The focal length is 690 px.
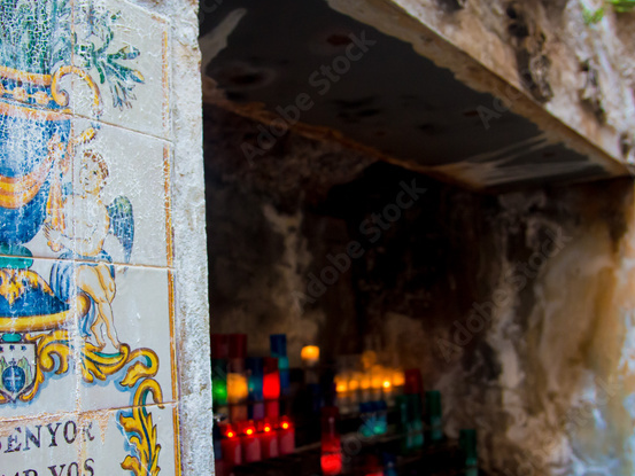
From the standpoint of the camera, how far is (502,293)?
378 centimetres

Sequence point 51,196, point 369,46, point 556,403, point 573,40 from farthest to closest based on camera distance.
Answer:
1. point 556,403
2. point 573,40
3. point 369,46
4. point 51,196

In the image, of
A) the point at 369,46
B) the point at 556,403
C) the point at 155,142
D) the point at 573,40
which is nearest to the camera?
the point at 155,142

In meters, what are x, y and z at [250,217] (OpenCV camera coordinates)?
(-0.31, -0.10, 3.20)

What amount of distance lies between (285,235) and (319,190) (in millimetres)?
354

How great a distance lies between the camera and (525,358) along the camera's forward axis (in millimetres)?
3682

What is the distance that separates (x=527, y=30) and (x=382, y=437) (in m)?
1.92

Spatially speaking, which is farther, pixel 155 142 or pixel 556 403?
pixel 556 403

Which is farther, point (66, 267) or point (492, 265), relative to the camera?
point (492, 265)

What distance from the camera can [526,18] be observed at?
2.30 m

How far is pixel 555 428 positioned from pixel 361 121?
1996mm

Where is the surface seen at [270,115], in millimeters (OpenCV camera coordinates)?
(-170, -428, 2434)

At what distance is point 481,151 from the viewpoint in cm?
298

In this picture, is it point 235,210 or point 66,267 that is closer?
point 66,267

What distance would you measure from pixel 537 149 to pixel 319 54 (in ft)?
4.45

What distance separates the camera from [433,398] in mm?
3673

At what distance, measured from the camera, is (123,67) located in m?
0.92

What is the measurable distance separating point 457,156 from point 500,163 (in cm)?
24

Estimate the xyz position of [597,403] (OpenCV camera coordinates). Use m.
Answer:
(1.32, 0.79, 3.43)

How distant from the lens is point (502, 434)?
3.70m

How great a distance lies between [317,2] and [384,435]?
7.60 ft

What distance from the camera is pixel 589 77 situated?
2827 mm

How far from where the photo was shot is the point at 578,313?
3.55m
